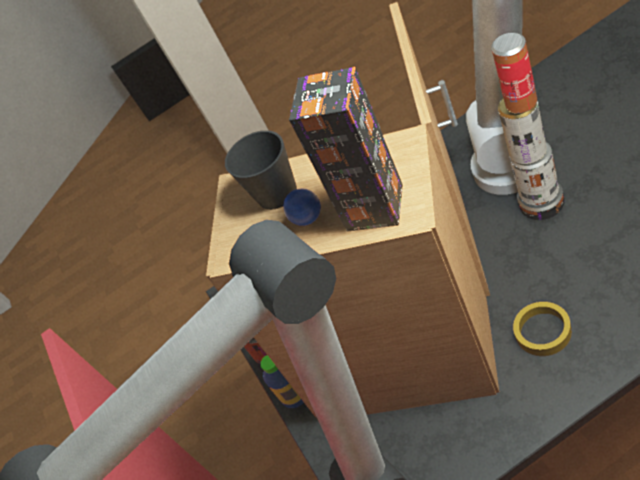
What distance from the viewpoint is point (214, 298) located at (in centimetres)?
90.2

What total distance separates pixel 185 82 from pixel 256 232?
1.929 meters

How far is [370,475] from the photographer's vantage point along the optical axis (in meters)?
1.168

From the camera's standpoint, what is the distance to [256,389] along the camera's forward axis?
257.1 cm

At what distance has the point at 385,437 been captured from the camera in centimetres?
137.9

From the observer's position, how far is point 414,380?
4.345ft

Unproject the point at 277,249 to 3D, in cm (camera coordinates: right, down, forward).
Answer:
(-4.5, 1.0, 86.6)

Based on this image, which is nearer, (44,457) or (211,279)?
(44,457)

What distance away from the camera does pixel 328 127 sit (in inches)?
36.57

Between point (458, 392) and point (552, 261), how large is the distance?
31.5cm

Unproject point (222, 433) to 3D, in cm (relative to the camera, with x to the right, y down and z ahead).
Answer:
(-30.2, 59.9, 251.3)

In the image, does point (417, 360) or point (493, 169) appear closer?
point (417, 360)

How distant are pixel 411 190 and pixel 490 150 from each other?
0.496 m

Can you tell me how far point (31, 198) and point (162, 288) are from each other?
0.905 metres

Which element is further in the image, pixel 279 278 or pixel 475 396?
pixel 475 396

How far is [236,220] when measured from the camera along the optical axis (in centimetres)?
116.8

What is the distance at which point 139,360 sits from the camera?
9.242 ft

